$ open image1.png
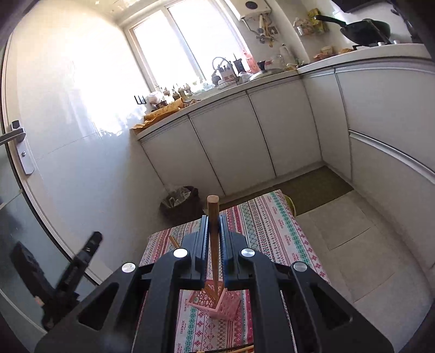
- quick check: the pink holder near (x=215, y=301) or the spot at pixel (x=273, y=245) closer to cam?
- the pink holder near (x=215, y=301)
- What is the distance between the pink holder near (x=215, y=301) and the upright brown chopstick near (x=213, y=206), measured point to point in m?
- around 0.265 meters
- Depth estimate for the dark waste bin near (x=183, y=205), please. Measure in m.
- around 0.961 meters
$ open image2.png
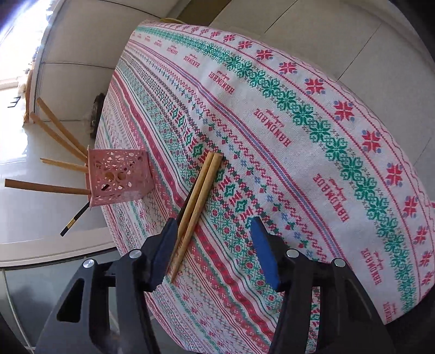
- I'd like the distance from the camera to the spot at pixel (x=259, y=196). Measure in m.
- around 0.133 meters
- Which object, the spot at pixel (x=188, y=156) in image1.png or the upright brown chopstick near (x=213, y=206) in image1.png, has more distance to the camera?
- the spot at pixel (x=188, y=156) in image1.png
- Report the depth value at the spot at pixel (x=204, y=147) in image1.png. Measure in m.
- around 1.063 meters
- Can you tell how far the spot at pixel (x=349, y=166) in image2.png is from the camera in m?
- around 0.084 meters
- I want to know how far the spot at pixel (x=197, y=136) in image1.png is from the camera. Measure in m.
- around 1.034 meters
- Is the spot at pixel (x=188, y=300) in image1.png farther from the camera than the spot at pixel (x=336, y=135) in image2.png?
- yes
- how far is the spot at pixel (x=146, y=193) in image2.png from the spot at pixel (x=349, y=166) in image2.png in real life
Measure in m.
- around 0.268 meters
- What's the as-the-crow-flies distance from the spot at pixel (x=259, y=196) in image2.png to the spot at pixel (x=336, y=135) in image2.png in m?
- around 0.077 meters
